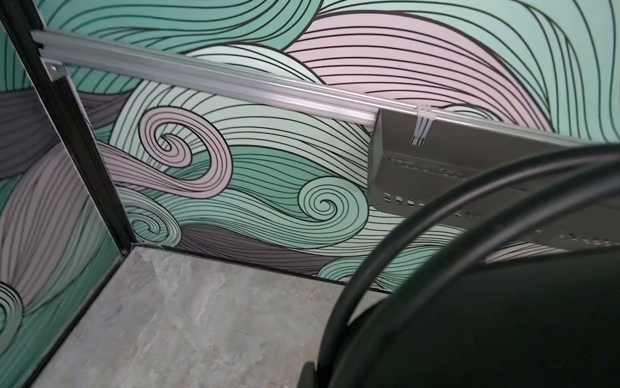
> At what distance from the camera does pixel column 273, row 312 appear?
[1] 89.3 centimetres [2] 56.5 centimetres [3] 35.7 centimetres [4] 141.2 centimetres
[2]
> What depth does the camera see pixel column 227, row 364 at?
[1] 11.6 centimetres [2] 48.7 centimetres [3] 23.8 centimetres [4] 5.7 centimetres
[2]
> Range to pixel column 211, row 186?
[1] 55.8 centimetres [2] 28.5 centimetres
[1]
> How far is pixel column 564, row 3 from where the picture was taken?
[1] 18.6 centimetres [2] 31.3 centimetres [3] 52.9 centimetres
[2]
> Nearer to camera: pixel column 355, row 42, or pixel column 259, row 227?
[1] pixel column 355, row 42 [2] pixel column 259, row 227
[1]
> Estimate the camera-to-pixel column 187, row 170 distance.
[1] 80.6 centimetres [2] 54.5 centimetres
[2]
